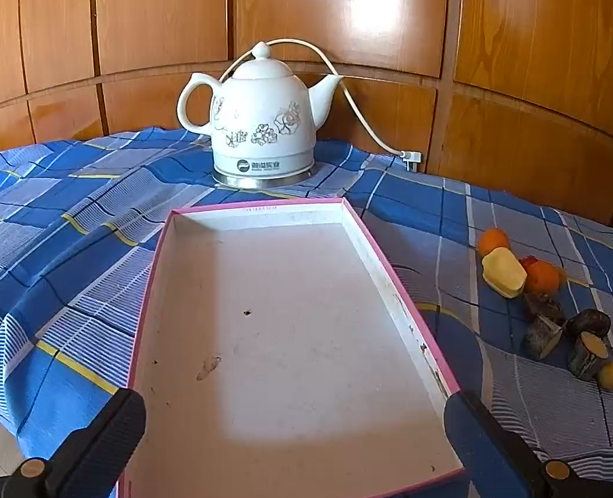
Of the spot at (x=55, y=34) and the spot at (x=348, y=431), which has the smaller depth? It's the spot at (x=348, y=431).
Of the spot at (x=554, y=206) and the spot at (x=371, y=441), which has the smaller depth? It's the spot at (x=371, y=441).
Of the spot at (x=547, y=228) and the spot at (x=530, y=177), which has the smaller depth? It's the spot at (x=547, y=228).
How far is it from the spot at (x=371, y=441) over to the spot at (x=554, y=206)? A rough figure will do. Straight line: 58 centimeters.
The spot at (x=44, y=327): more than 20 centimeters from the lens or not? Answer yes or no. Yes
